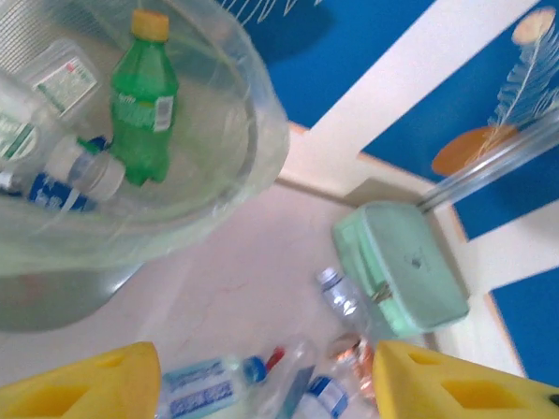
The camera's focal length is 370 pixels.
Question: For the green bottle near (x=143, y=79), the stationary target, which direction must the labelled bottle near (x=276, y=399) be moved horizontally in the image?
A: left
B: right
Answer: A

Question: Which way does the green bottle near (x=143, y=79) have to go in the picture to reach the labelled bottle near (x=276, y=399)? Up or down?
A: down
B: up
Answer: A

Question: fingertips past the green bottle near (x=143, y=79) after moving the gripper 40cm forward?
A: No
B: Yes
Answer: B

